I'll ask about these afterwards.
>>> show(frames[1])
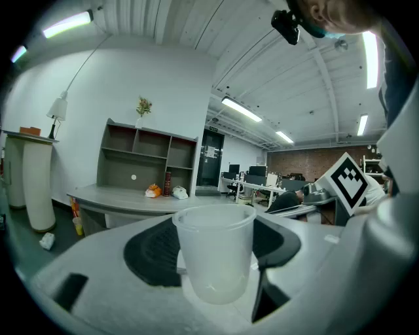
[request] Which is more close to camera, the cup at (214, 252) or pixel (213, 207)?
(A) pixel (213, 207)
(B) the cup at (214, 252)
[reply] (B)
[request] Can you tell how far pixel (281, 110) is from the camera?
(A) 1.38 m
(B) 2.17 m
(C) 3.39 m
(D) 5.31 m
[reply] (B)
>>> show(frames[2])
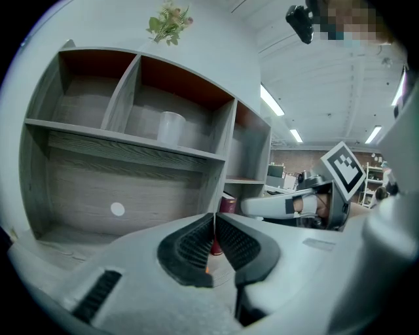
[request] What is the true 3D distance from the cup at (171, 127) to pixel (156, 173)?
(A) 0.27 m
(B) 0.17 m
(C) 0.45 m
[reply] (B)
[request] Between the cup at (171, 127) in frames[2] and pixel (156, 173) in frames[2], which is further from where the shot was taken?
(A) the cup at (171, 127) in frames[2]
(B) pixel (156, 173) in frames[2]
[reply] (B)
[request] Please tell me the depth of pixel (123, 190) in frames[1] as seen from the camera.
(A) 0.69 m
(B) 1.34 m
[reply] (A)
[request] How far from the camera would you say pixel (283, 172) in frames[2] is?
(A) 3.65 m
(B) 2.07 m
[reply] (B)
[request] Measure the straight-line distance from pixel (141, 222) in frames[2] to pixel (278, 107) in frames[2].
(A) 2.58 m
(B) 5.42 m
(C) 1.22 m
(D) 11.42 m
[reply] (A)
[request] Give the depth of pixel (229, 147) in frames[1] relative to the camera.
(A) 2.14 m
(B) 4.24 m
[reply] (B)
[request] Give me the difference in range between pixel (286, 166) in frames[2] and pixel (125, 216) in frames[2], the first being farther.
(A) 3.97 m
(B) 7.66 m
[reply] (A)
